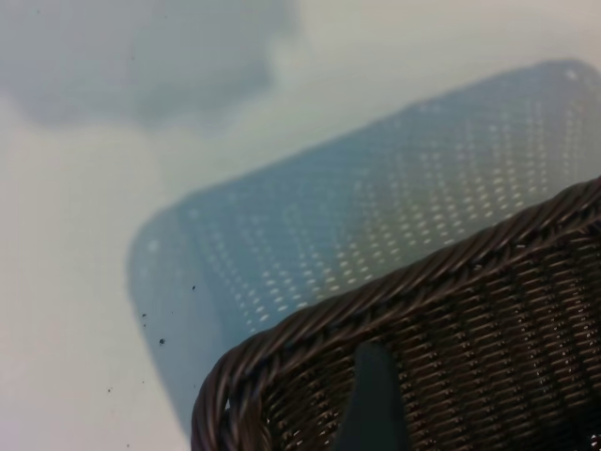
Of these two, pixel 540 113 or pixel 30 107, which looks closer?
pixel 30 107

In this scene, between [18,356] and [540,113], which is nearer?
[18,356]

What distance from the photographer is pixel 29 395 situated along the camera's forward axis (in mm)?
236

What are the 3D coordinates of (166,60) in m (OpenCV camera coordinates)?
(-0.071, -0.078, 0.249)

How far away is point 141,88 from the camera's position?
24.7cm

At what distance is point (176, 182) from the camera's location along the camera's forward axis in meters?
0.255

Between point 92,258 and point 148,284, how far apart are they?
31 millimetres

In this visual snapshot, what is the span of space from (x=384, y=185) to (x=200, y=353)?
0.133 meters

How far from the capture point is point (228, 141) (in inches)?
10.12

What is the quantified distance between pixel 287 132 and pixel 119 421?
171mm

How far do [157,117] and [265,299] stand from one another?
11.0 centimetres

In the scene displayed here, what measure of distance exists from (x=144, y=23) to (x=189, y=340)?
0.533ft

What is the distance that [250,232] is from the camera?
257 millimetres

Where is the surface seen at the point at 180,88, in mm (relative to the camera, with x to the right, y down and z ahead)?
(-64, -64, 251)

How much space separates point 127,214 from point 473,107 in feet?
0.658

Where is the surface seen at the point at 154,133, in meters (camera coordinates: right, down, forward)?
(-0.079, -0.041, 0.253)

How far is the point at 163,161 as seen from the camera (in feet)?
0.834

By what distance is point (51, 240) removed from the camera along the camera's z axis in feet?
0.794

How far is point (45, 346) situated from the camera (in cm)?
23.9

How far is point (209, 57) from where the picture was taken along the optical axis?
25.2 cm
